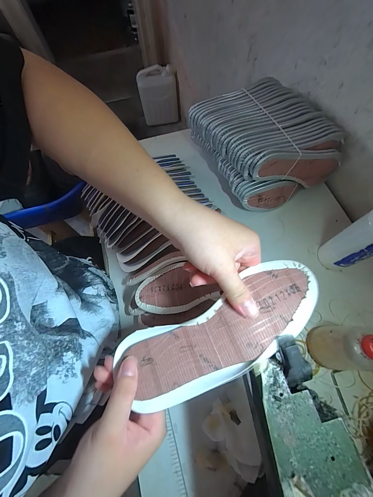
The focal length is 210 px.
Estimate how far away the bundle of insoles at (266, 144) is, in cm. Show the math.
Endpoints: (202, 100), (279, 206)
Real size ≈ 26.9 cm
Size in pixels = sqrt((279 - 202)^2 + (206 - 100)^2) = 131 px
Depth = focal length * real size / size in pixels = 210 * 26.9 / 131 = 43.1 cm
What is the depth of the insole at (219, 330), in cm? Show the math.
Endpoints: (113, 375), (308, 267)
Real size ≈ 22.6 cm
Size in pixels = sqrt((308 - 113)^2 + (375 - 267)^2) = 223 px
Depth = focal length * real size / size in pixels = 210 * 22.6 / 223 = 21.3 cm
